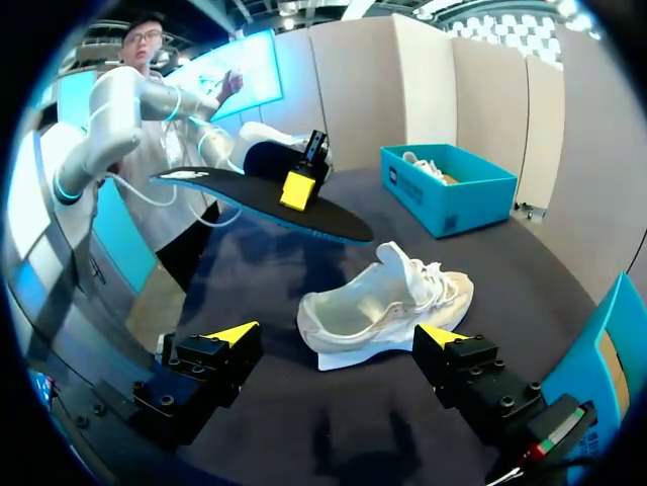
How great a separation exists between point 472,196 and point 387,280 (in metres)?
0.325

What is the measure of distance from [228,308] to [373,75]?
1.783 m

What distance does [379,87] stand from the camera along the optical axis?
1302 millimetres

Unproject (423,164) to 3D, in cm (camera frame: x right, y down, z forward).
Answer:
(26.2, -25.9, 57.9)

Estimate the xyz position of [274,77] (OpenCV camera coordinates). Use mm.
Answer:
(-458, -1249, 1128)

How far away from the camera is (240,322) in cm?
37.0

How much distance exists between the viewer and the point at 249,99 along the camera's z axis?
122.4 cm

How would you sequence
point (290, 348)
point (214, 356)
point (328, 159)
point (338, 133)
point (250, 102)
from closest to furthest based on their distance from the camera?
point (214, 356) < point (328, 159) < point (290, 348) < point (250, 102) < point (338, 133)

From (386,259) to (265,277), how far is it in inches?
11.89

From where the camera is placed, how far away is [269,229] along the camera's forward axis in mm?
616

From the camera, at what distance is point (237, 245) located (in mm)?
577

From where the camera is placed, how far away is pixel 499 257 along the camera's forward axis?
39.8 cm

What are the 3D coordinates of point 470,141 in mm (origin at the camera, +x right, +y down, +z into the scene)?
(1346, -1093, 1647)

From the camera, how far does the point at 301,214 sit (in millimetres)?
172

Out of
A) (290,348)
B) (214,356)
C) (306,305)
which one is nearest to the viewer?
(214,356)

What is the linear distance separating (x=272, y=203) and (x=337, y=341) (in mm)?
173

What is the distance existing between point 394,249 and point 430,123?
1838mm

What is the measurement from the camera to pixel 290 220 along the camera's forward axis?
0.154 metres

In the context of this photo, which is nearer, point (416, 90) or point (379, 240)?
point (379, 240)

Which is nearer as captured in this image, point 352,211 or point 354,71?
point 352,211

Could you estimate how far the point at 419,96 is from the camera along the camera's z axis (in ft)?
4.295

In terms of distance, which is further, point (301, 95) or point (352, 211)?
point (301, 95)

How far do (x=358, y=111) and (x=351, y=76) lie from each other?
328 millimetres
